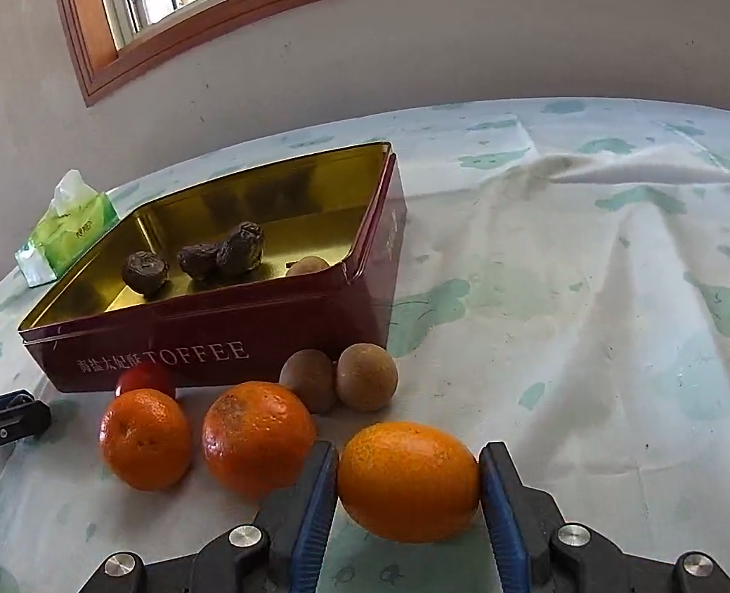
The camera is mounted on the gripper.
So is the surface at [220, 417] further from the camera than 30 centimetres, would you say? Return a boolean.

False

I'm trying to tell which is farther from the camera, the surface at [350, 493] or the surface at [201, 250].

The surface at [201, 250], I'd say.

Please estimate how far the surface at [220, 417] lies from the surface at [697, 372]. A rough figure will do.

17 centimetres

